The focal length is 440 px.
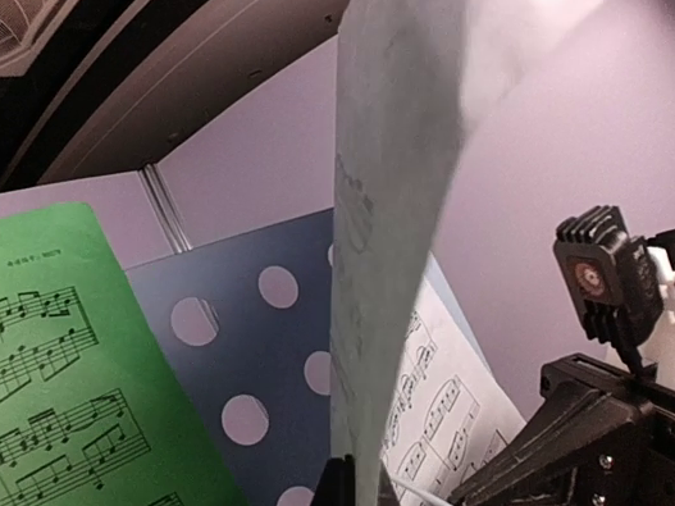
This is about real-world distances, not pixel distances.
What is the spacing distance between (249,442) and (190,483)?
0.030m

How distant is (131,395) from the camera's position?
13.4 centimetres

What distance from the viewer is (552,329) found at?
61.1 cm

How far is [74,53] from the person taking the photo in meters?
1.797

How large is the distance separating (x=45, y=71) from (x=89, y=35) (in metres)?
0.333

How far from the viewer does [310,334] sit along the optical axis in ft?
0.640

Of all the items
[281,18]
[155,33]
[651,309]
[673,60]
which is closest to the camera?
[651,309]

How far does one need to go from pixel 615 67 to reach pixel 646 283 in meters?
0.522

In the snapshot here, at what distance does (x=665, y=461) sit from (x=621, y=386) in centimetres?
4.0

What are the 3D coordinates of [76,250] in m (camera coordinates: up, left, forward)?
(0.001, 0.098, 0.145)

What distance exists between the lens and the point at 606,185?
1.741 feet

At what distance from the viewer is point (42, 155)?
2.481m

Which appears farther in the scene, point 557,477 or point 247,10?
point 247,10

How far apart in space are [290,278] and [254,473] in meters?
0.089

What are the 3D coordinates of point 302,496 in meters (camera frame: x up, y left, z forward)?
(-0.099, 0.015, 0.159)

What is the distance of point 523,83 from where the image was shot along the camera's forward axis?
54.4 centimetres

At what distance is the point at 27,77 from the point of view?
69.50 inches

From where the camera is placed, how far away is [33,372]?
11.6 centimetres

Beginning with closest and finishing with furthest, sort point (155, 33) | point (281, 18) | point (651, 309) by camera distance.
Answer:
point (651, 309) < point (155, 33) < point (281, 18)

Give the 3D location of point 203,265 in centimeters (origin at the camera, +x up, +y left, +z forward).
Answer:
(-0.5, 5.7, 17.8)

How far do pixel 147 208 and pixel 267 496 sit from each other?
2.389ft

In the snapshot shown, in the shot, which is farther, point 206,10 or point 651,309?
point 206,10

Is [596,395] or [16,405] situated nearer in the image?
[16,405]
